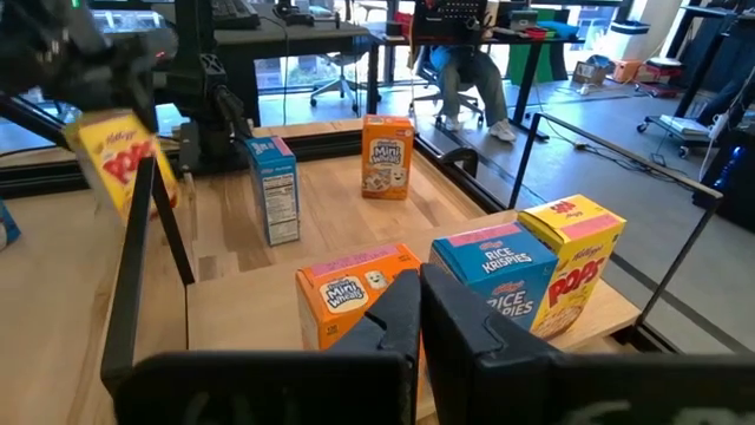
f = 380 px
<question>In screen terms, is the blue box seen at (497, 259) up or down from the orange box seen at (389, 130)?</question>
<answer>down</answer>
<question>would the blue box seen at (497, 259) travel farther from the camera or closer to it on its way to the orange box seen at (389, 130)?</question>
<answer>farther</answer>
<question>To get the blue box seen at (497, 259) over to the yellow box seen at (109, 137), would it have to go right or left in the image?</question>
<answer>left</answer>
<question>Which way, left or right, should the orange box seen at (389, 130) be dragged across the image to reach the yellow box seen at (109, 137)?</question>
<answer>left</answer>
<question>The yellow box seen at (109, 137) is where the blue box seen at (497, 259) needs to go. Does it have to move closer to the camera or farther from the camera?</question>
<answer>farther</answer>
<question>On screen, must the yellow box seen at (109, 137) move down or up to reach the blue box seen at (497, 259)?</question>
<answer>down</answer>
